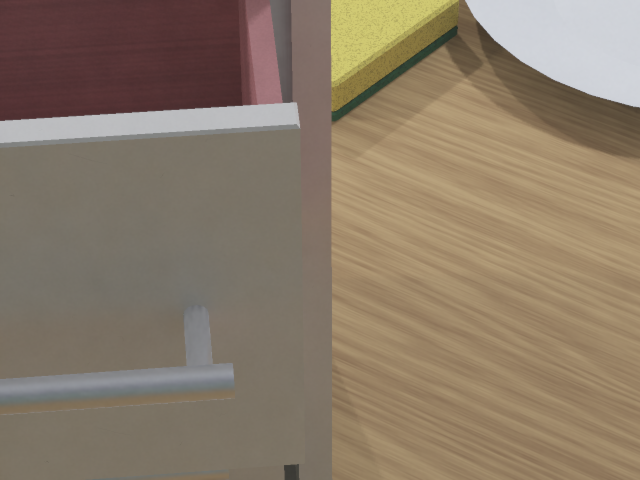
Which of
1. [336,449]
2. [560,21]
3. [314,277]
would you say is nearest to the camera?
[314,277]

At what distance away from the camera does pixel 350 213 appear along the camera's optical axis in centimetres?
113.9

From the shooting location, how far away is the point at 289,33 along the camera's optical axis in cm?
82.0

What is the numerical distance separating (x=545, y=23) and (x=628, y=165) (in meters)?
0.11

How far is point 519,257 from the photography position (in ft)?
3.66

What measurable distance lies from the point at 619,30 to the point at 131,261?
0.59 metres

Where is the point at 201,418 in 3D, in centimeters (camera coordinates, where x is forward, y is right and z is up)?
(75.5, -3.9, -5.9)

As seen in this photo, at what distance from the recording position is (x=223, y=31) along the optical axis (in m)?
0.84

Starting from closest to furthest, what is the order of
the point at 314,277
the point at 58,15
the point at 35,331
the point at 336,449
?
the point at 35,331, the point at 58,15, the point at 314,277, the point at 336,449

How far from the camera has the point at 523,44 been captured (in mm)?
1208

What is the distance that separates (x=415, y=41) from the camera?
1.21m

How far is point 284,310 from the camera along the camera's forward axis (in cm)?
72.4

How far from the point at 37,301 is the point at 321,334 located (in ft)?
0.72

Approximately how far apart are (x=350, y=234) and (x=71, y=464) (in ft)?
1.26

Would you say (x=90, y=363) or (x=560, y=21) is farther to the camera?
(x=560, y=21)

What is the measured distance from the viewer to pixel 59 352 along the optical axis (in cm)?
72.8

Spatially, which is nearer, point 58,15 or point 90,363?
point 90,363

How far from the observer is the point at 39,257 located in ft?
2.29

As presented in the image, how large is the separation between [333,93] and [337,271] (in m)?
0.11

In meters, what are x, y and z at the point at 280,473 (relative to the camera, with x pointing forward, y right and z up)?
(0.948, -0.016, -0.097)

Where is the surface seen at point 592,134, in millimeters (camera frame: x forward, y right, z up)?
(1182, 141, 54)

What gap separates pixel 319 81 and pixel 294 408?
0.432 feet
